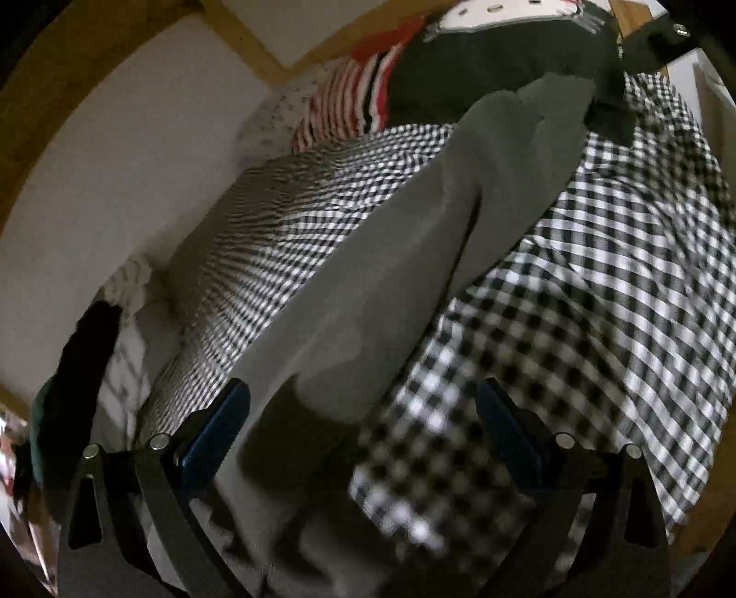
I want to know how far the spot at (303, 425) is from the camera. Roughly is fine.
About 0.13 metres.
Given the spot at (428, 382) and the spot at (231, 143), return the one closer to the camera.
The spot at (428, 382).
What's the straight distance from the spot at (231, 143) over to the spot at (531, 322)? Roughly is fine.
About 1.24 metres.
